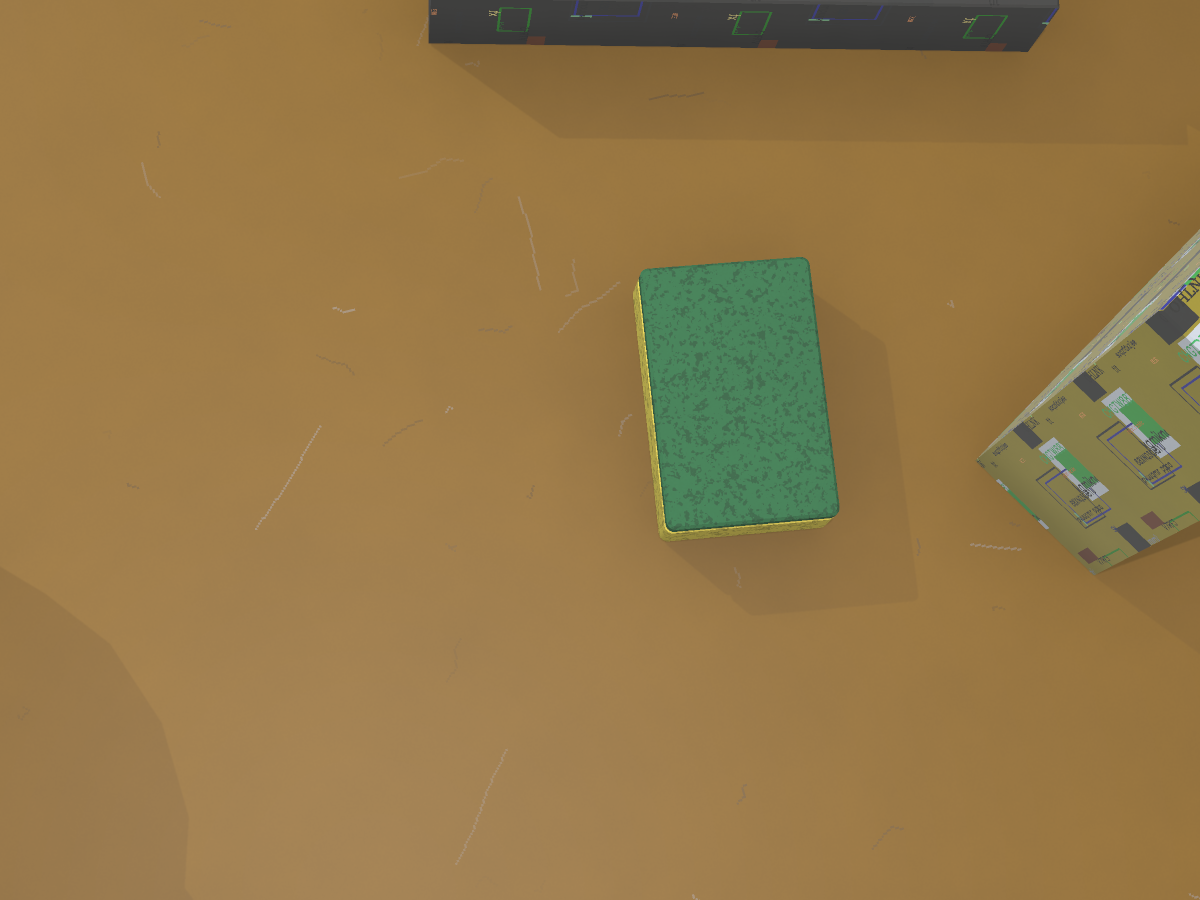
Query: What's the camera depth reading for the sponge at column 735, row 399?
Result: 0.821 m
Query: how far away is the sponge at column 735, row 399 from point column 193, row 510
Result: 0.187 m
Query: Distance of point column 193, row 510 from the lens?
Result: 0.824 m
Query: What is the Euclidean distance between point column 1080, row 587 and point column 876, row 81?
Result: 0.195 m
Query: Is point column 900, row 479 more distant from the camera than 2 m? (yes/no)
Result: no
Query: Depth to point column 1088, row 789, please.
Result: 0.832 m
